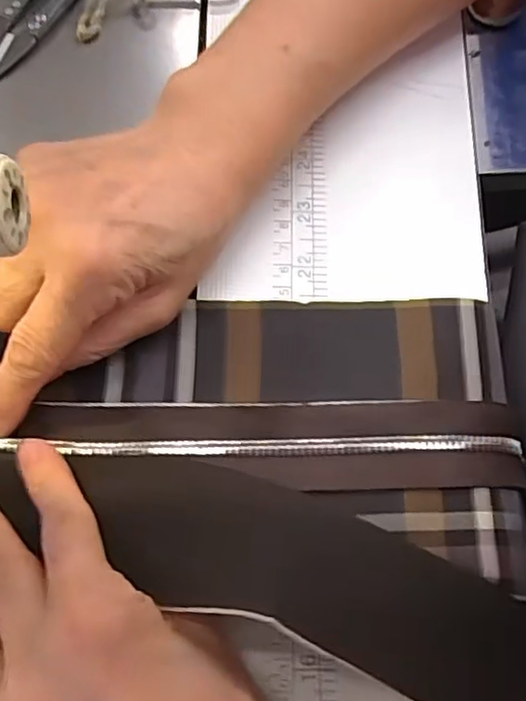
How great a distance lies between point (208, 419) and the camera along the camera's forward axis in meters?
0.234

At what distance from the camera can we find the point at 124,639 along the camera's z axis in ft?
0.539

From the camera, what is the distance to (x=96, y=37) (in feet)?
0.958

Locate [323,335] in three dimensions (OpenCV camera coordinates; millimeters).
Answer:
(24, -5, 249)

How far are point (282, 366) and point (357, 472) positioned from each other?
50mm

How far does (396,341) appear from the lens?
24.7 cm

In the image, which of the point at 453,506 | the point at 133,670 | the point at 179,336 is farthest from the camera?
the point at 179,336

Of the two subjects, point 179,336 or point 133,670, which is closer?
point 133,670

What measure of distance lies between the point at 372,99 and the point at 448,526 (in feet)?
0.617

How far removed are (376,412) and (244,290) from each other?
7.3cm

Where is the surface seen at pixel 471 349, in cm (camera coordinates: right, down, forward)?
(8.3, 0.0, 24.8)

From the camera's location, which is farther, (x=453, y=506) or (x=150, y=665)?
(x=453, y=506)

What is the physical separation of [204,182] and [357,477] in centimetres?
11.9

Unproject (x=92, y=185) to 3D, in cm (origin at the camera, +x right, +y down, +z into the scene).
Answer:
(-5.6, -5.3, 20.8)

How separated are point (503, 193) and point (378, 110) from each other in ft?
1.244

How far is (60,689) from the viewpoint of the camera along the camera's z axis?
0.157 m

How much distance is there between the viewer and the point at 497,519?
224 millimetres

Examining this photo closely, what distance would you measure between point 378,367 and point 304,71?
0.374 feet

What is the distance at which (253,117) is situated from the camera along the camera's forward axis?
233 millimetres

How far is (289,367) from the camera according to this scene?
0.243m

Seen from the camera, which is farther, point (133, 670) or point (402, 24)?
point (402, 24)

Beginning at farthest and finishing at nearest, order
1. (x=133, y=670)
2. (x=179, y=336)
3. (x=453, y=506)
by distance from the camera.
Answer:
(x=179, y=336) → (x=453, y=506) → (x=133, y=670)

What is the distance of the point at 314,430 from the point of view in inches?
9.16
